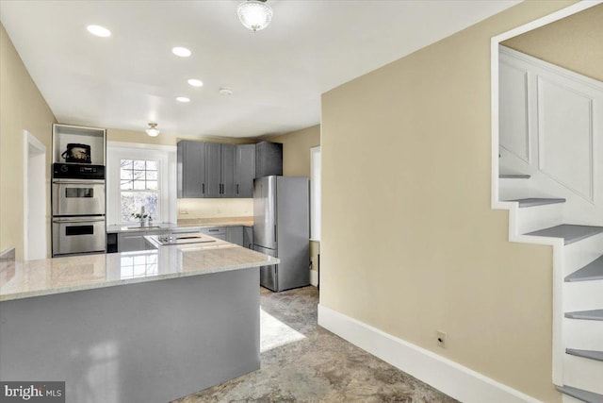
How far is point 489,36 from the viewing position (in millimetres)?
1975

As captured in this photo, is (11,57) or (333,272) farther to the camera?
(333,272)

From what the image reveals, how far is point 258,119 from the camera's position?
453 centimetres

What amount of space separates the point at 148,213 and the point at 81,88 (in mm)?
2545

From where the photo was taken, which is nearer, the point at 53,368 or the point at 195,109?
the point at 53,368

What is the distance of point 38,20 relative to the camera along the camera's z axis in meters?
1.98

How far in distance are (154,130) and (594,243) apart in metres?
4.88

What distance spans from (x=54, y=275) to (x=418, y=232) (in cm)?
238

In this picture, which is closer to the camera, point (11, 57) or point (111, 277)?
point (111, 277)

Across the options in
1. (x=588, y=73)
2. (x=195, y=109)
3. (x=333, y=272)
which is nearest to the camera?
(x=588, y=73)

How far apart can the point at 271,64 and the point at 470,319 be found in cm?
241

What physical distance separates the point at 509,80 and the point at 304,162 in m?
3.09

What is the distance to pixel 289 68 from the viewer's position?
2715 mm

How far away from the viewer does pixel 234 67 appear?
2691mm

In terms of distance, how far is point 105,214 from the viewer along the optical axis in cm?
443

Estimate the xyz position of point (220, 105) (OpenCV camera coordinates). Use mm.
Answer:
(-968, -1155, 3812)

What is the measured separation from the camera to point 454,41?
2.16 m

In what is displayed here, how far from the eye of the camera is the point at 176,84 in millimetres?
3098

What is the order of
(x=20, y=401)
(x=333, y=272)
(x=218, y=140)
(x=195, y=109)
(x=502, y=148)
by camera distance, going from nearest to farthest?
(x=20, y=401) → (x=502, y=148) → (x=333, y=272) → (x=195, y=109) → (x=218, y=140)

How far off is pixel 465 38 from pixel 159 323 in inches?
108

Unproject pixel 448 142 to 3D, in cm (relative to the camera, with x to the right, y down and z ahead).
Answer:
(102, -41, 222)

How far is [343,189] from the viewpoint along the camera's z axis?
313 centimetres

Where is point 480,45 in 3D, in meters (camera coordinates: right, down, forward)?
(1.14, -0.99, 2.02)
